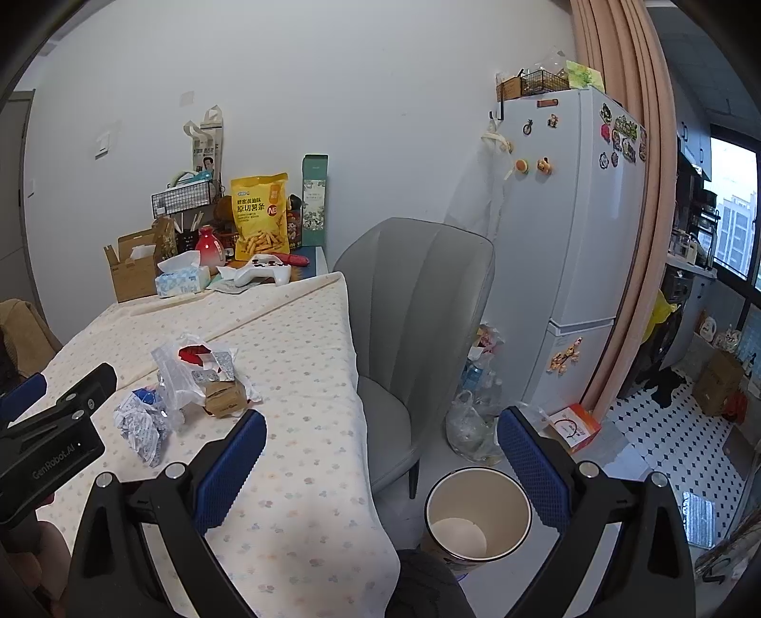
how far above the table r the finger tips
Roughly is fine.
170 mm.
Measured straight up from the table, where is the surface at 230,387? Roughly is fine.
44 mm.
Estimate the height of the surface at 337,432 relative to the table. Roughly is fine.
0 mm.
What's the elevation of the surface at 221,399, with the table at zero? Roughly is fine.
35 mm.
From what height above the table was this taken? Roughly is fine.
264 mm.
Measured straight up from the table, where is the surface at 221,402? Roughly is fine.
34 mm.
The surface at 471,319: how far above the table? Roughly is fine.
26 mm.
